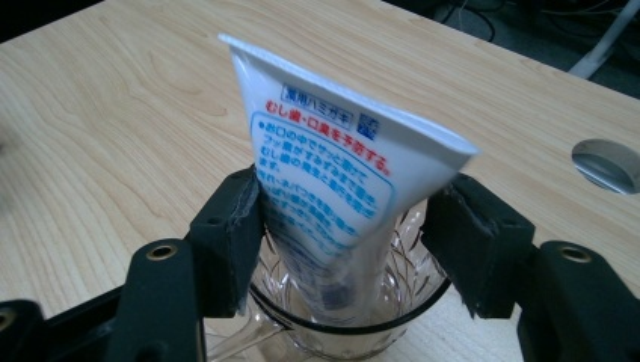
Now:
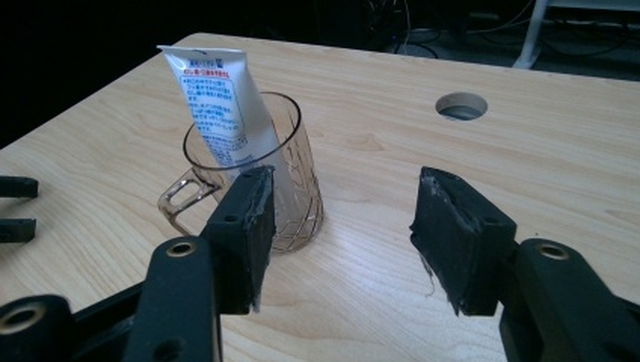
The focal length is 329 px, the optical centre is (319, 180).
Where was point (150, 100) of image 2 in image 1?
[167, 35]
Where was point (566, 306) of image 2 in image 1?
on the gripper
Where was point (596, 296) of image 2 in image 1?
on the gripper
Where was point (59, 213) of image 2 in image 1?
[23, 186]
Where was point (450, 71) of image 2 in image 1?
[592, 100]
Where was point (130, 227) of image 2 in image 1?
[117, 240]
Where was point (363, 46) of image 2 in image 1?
[416, 0]
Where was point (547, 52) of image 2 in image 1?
[620, 55]
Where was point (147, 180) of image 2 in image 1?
[149, 165]
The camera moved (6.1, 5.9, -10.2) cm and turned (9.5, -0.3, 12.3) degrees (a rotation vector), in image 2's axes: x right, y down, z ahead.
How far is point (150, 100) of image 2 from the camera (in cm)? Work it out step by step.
In image 1: (167, 35)
Lens distortion: small
Corrected for the turn = (167, 35) rotated by (-9.5, 0.3, -12.3) degrees = (156, 129)
Parallax in y = 129 - 100 = 29 px
Pixels from centre = 129 - 180 = -51 px
Depth = (focal length * move down - pixels from centre * move ahead) / parallax = (329 * 5.9 - (-51) * (-10.2)) / 29 = (1941.1 - 520.2) / 29 = 1420.9 / 29 = 49.0 cm
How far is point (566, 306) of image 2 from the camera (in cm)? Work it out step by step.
In image 1: it moves with the camera, so can't triangulate
Depth: about 5.3 cm
